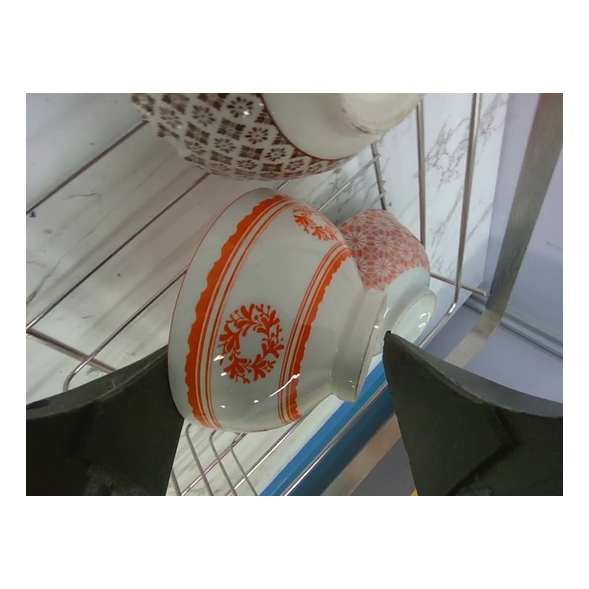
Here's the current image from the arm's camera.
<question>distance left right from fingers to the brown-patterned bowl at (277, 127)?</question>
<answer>0.1 in to the left</answer>
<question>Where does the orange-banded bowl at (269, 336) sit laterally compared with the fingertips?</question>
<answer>0.2 in to the left</answer>
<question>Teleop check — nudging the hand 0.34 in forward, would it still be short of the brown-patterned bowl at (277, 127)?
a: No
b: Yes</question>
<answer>b</answer>
